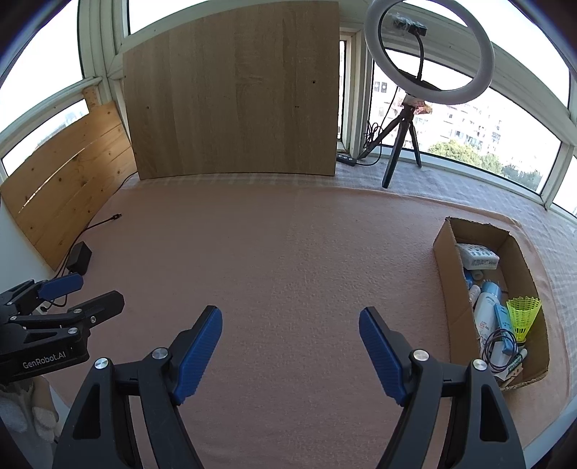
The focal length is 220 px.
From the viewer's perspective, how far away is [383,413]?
0.568ft

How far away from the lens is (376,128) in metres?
0.43

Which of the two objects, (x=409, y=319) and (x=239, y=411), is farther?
(x=409, y=319)

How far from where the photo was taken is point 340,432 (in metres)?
0.17

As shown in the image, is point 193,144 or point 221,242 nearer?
point 221,242

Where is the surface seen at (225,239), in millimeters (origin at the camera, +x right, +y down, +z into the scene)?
(-103, -18, 348)

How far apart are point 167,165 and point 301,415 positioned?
23.61 inches

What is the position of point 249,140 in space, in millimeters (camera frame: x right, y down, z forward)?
(-86, -237, 434)

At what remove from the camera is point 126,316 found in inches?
10.06

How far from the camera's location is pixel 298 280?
29.2 cm

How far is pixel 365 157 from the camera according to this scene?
520 millimetres

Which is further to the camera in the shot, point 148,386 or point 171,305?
point 171,305

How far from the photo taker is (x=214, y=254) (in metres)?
0.33

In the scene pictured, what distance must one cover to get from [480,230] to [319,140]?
1.154 ft

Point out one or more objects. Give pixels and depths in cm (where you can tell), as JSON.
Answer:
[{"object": "pink mat", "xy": [289, 260], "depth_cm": 31.5}, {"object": "blue clip", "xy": [503, 327]}, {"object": "patterned tissue pack", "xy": [478, 257], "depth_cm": 23.6}, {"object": "cardboard box", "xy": [446, 274], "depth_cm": 25.6}, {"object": "white bottle", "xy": [485, 318]}, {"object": "yellow shuttlecock", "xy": [523, 316]}]

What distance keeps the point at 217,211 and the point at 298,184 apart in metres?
0.17

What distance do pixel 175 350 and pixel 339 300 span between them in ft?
0.74

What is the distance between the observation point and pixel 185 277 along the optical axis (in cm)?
30.2
